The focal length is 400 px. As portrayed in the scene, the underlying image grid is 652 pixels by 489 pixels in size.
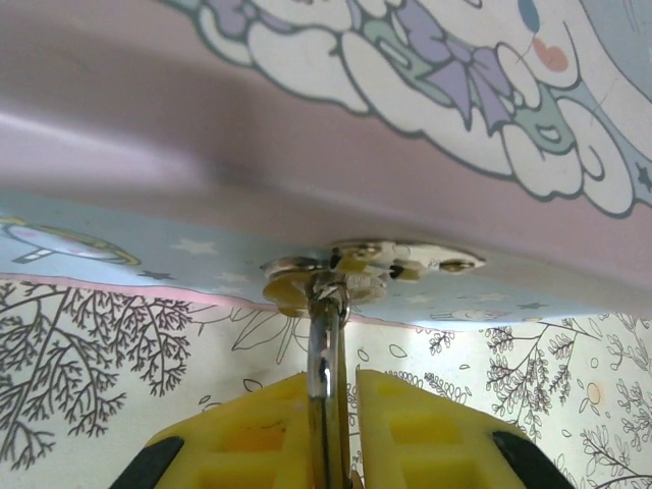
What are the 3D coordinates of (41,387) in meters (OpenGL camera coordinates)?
(-0.059, -0.029, -0.080)

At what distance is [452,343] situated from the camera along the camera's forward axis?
138 millimetres

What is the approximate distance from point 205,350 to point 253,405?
0.093 feet

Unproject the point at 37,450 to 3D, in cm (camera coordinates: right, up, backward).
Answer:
(-5.7, -4.0, -7.7)

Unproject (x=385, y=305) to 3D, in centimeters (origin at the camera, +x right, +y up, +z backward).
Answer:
(1.3, -1.4, -9.5)

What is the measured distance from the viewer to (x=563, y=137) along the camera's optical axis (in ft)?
0.204

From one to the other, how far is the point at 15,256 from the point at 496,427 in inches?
3.45

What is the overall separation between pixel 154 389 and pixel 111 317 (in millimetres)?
19

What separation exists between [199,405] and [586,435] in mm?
156

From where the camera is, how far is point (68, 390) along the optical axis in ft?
0.268

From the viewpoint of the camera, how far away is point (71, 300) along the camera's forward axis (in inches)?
3.39

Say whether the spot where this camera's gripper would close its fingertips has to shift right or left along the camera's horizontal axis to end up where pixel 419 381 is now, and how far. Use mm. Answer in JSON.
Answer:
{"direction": "right", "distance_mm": 27}

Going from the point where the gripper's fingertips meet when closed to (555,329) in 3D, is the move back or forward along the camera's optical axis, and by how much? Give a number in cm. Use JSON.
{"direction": "forward", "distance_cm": 7.5}

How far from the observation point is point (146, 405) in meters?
0.088

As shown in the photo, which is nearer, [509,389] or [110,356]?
[110,356]

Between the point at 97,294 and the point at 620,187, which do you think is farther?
the point at 97,294

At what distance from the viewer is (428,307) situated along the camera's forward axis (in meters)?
0.093

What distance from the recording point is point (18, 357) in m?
0.079

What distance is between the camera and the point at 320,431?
6.2cm

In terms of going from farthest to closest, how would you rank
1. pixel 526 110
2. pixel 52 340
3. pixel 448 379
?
1. pixel 448 379
2. pixel 52 340
3. pixel 526 110

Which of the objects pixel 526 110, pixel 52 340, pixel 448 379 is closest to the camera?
pixel 526 110

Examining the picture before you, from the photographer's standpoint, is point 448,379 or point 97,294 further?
point 448,379

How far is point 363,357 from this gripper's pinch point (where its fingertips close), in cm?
2.6

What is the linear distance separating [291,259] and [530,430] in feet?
0.439

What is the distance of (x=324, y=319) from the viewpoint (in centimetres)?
6.5

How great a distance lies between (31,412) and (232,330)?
43mm

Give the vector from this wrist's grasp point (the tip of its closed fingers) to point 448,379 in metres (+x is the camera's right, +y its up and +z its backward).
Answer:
(0.038, -0.011, -0.039)
